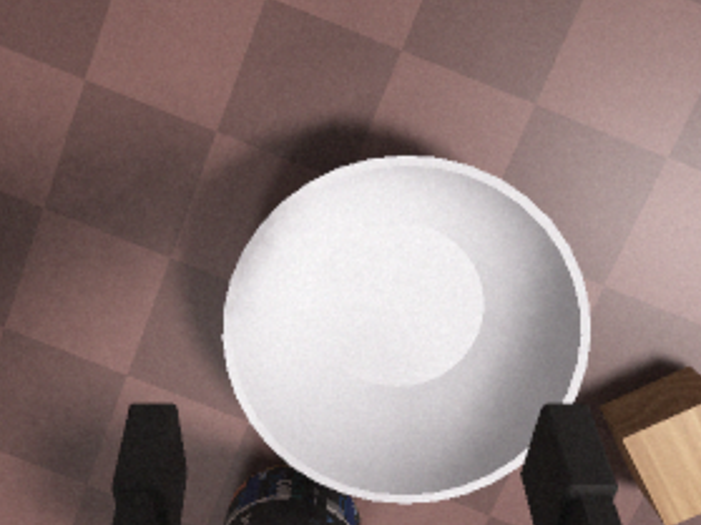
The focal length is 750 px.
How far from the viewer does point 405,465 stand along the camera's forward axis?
27.1cm

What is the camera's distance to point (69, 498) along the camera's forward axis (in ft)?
0.992

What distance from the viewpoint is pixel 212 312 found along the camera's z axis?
0.283 metres

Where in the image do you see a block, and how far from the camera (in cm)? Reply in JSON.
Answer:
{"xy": [682, 445], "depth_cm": 27.1}

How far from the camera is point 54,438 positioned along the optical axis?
296 mm

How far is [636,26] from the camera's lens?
0.848 feet

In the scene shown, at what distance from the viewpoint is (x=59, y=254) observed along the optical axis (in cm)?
27.7

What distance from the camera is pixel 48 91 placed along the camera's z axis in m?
0.261

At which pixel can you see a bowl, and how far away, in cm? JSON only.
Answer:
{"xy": [405, 327], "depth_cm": 28.1}
